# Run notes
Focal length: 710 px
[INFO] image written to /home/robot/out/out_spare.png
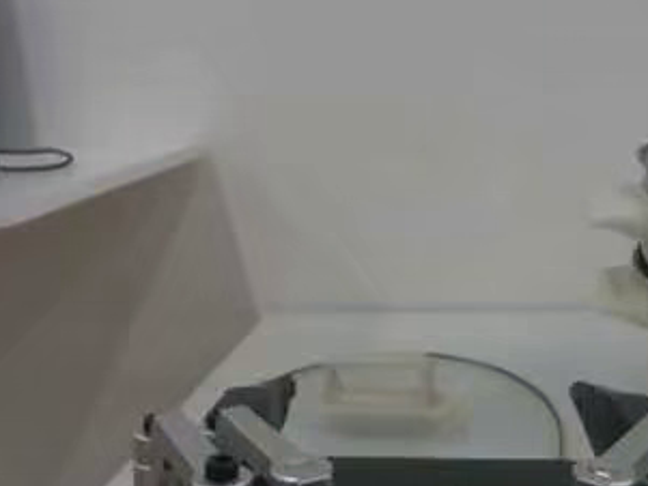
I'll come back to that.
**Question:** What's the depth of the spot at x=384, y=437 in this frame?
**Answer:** 56.7 cm

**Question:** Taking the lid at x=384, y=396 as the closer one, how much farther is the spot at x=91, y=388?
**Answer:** 36.9 cm

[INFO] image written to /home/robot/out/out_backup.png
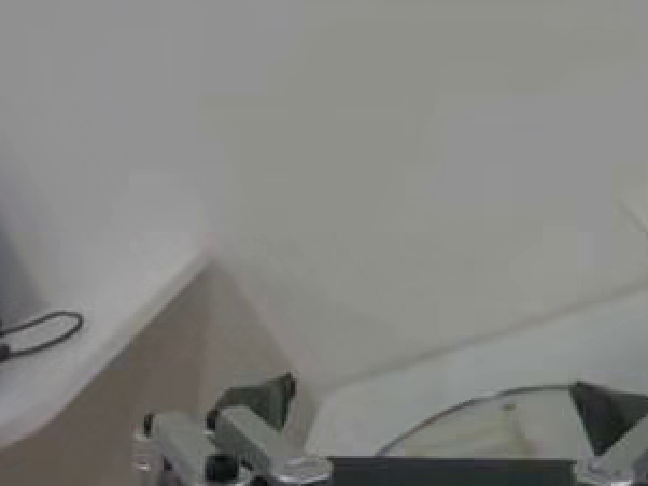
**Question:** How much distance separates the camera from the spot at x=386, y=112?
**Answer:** 72.0 cm

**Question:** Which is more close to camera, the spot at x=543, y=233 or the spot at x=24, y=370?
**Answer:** The spot at x=24, y=370

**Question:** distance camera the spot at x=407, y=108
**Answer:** 71.5 cm

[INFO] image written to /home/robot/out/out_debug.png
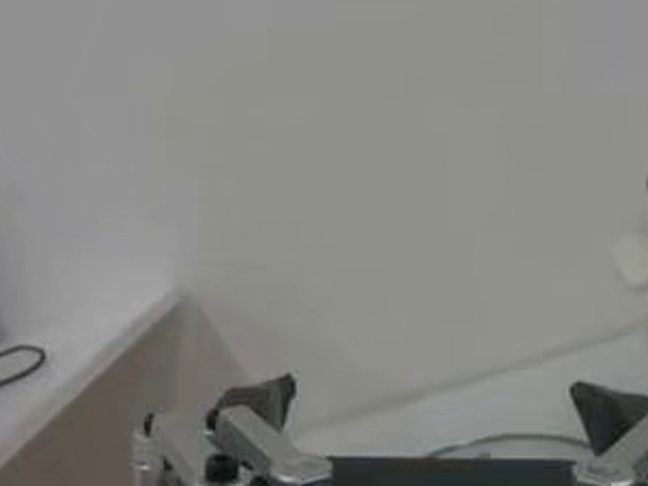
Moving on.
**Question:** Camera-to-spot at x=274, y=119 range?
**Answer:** 72.7 cm

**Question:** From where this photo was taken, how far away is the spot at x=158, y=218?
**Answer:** 78.2 cm

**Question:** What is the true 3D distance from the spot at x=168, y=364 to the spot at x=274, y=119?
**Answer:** 30.4 cm

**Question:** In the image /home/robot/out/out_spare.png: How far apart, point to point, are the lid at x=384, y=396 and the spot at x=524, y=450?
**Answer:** 13.5 cm

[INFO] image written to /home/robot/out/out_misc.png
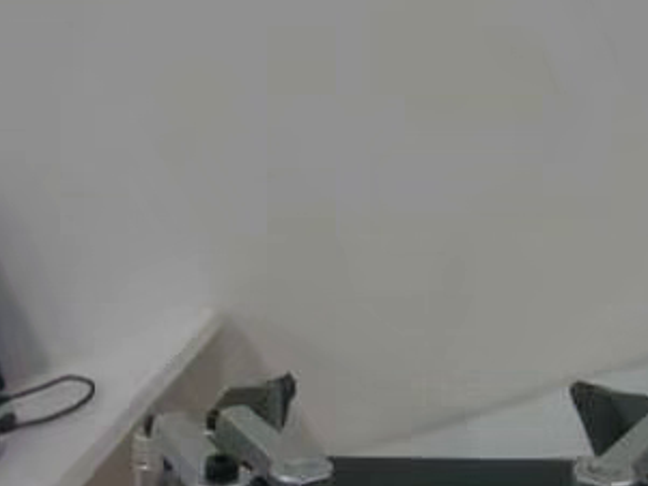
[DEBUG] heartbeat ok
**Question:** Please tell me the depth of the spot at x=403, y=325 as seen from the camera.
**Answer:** 74.3 cm

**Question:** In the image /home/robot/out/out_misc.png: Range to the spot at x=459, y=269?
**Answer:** 71.4 cm

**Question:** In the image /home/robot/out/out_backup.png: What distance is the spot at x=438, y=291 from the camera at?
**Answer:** 76.6 cm

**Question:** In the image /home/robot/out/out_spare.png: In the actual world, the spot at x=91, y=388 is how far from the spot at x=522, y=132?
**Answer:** 65.0 cm

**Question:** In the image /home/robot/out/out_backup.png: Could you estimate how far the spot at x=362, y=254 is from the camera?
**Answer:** 77.3 cm

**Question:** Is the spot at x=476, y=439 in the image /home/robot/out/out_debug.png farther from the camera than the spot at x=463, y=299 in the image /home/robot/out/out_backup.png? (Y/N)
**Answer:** N

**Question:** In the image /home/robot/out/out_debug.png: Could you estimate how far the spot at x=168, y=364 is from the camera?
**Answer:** 82.4 cm

